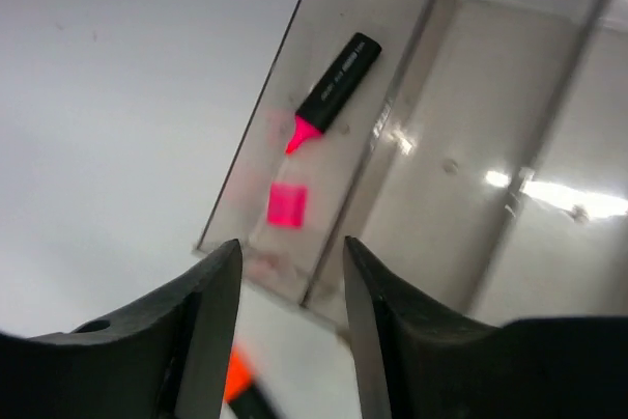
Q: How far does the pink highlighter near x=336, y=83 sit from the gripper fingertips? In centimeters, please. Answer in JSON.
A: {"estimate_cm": 17.1}
